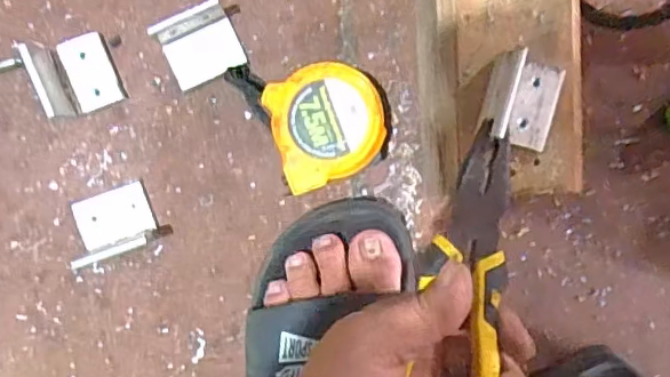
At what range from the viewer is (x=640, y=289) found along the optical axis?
1.465 feet

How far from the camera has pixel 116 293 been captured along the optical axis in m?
0.425

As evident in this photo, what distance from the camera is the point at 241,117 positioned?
42.2 centimetres

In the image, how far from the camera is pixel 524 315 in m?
0.438

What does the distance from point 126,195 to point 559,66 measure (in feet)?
0.901

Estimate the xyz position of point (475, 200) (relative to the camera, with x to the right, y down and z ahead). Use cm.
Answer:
(7.1, 0.6, 32.3)

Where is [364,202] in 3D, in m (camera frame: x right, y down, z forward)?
(0.019, 0.009, 0.415)

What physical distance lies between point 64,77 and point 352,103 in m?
0.185

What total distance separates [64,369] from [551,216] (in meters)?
0.343

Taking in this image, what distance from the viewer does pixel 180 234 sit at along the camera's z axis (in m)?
0.425

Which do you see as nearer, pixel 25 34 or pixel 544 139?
pixel 544 139

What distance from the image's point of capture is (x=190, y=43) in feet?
1.339

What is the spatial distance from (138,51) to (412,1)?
181mm

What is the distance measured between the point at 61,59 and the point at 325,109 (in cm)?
17.2

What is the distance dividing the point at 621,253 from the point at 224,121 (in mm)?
286

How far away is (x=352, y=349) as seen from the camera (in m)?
0.298

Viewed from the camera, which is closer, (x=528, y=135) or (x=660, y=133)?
(x=528, y=135)

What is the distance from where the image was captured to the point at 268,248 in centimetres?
42.7

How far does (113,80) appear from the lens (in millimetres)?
414

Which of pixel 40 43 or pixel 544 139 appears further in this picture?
pixel 40 43

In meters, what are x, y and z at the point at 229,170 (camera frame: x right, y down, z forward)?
(-0.070, -0.012, 0.425)
